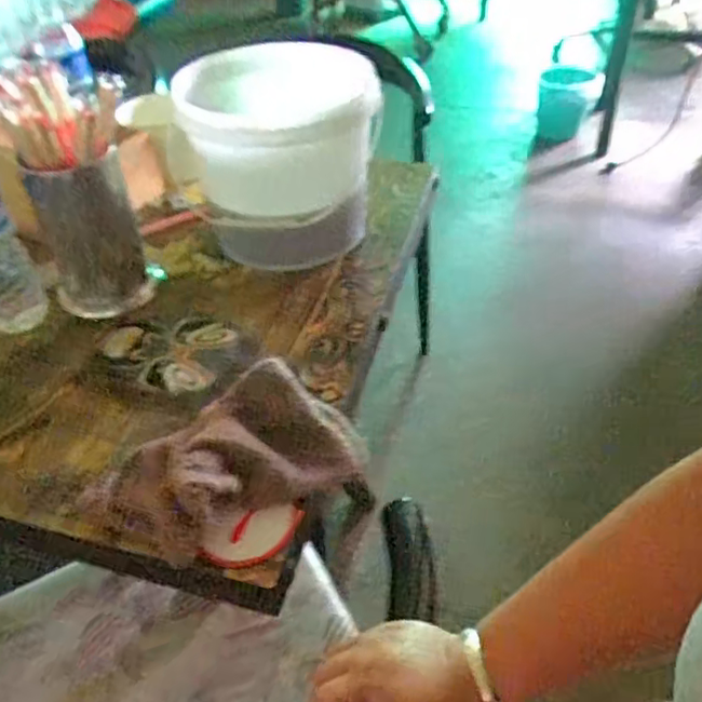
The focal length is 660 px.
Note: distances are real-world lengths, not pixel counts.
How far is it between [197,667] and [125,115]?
725mm

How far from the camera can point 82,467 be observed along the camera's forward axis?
58.5cm

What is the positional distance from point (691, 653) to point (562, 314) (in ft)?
5.816

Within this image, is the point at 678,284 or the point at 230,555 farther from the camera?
the point at 678,284

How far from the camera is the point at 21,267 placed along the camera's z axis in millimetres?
703

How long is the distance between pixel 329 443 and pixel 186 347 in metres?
0.216

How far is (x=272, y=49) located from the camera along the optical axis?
781 millimetres

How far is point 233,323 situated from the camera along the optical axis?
2.356ft

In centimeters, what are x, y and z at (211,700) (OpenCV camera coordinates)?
(-15.1, 37.6, 71.2)

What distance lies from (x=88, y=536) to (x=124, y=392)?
16.8cm

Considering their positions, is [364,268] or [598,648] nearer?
[598,648]

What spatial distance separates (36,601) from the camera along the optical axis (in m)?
0.791

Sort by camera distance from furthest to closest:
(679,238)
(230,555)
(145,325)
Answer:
(679,238)
(145,325)
(230,555)

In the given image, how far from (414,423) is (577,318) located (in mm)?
619

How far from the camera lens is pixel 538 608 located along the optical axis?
40.1 centimetres

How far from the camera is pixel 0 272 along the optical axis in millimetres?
691

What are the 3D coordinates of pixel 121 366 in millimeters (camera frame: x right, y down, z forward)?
(-239, 16, 683)

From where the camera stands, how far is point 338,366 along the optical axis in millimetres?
670

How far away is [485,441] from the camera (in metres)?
1.770

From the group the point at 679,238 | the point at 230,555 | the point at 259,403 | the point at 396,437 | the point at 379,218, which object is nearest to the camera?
the point at 230,555

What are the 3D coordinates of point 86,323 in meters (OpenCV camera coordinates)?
(-0.298, -0.031, 0.740)

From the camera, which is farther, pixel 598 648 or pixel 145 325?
pixel 145 325
